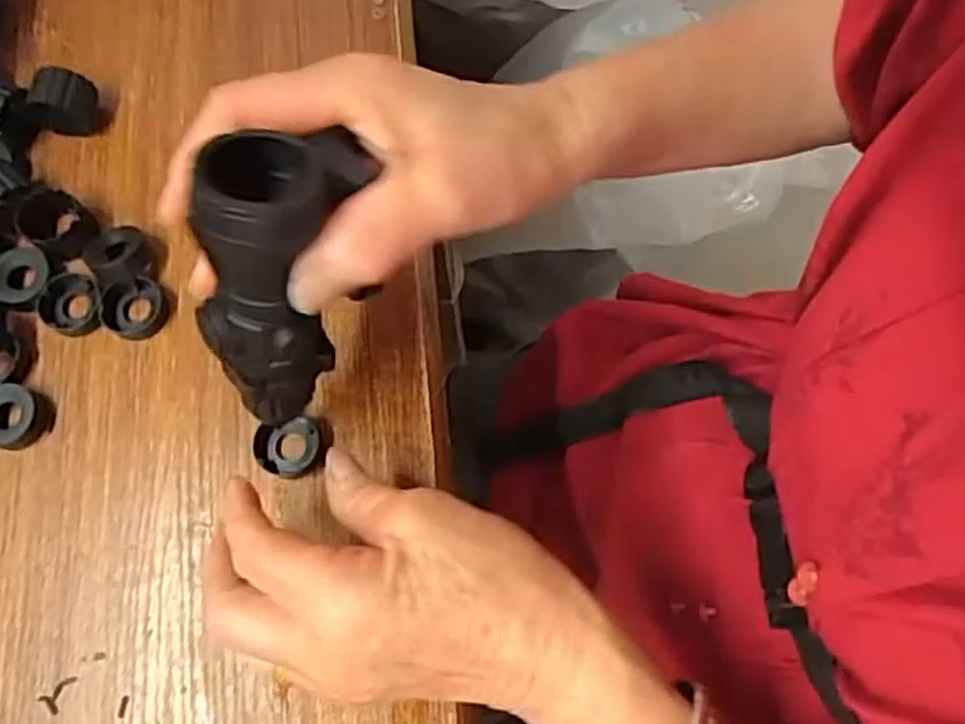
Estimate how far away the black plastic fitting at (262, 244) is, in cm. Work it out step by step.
Opposite edges: (332, 128), (262, 423)
Physical size: about 10.9 cm
Apparent size = sqrt((332 - 262)^2 + (423 - 128)^2) = 303 px
Focal length: about 790 px
Distance = focal length * physical size / apparent size = 790 * 10.9 / 303 = 28.4 cm
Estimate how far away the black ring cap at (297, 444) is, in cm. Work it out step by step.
Opposite edges: (252, 447), (331, 447)
Physical size: about 3.7 cm
Apparent size = 331 - 252 = 79 px
Distance = focal length * physical size / apparent size = 790 * 3.7 / 79 = 37.0 cm
